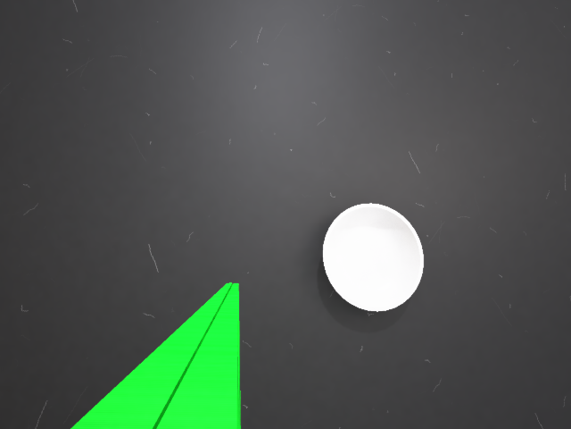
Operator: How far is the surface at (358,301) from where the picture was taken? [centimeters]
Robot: Looks like 18.9 centimeters.
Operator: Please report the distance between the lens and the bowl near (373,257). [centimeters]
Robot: Close to 21.0 centimeters.
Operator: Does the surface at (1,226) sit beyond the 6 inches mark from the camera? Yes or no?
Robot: Yes.
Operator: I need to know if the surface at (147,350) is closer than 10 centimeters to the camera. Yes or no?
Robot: No.
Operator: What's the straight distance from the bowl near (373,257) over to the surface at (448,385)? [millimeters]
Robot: 127 millimeters
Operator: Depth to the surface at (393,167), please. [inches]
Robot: The surface at (393,167) sits about 9.2 inches away.
